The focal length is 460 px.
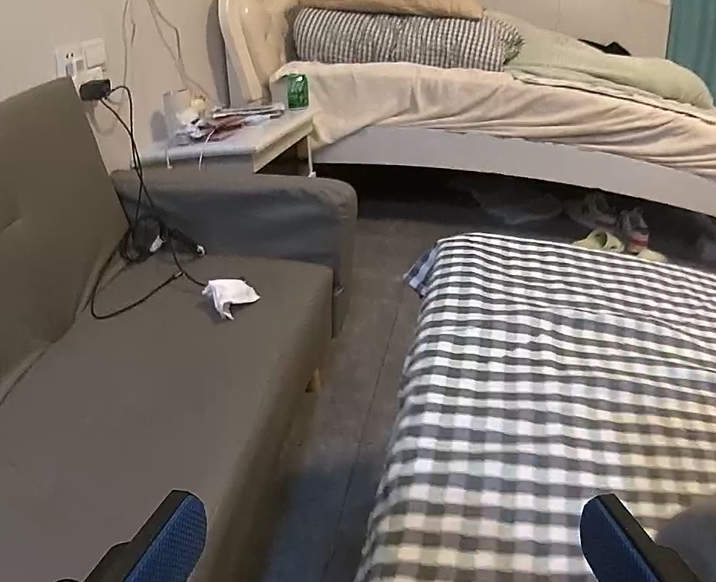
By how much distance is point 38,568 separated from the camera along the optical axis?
0.360m

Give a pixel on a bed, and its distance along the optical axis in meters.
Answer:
[521,117], 1.365 meters

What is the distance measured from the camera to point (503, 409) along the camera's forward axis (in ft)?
0.916

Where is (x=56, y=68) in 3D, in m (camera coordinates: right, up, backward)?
(-0.673, 0.526, -0.772)

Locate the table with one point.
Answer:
(521, 452)

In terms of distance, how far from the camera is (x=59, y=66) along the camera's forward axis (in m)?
0.778

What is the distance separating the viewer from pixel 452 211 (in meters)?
1.763

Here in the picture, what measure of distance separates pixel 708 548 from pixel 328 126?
1.549 m

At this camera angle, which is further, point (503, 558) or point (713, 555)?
point (503, 558)

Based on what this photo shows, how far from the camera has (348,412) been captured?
3.027 feet

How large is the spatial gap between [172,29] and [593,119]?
1.344 metres

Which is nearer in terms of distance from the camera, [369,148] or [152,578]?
[152,578]

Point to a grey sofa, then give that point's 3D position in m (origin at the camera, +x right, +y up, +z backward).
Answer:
(75, 377), at (-0.456, -0.119, -0.624)

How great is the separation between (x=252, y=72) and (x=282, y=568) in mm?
1501

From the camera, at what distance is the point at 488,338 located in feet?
1.120

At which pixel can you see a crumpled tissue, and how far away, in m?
(230, 296), 0.725 m

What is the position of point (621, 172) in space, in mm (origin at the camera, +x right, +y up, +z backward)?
(872, 438, -1335)

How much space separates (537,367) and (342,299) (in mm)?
632

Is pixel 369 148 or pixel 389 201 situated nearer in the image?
pixel 369 148

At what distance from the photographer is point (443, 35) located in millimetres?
1445

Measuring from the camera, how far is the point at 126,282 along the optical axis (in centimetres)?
85.0
